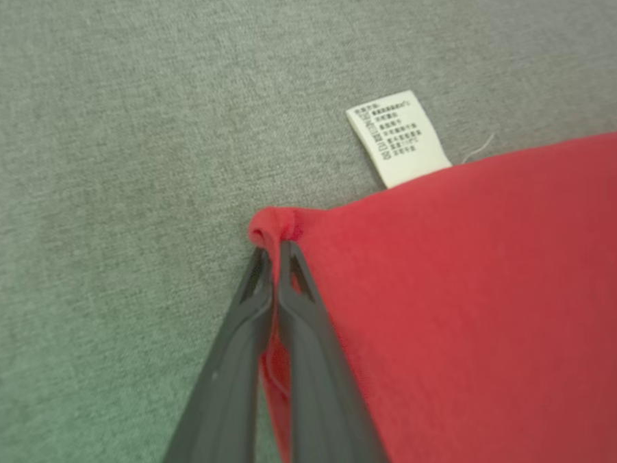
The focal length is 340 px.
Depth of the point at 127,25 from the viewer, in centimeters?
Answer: About 10.6 cm from the camera.
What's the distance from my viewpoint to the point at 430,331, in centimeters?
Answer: Depth: 10.4 cm.
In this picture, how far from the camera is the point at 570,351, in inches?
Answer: Depth: 4.5 in.
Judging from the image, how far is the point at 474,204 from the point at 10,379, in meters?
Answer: About 0.148 m apart.
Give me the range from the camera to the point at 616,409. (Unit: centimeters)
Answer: 11.2 cm from the camera.
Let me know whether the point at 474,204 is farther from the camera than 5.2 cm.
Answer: yes
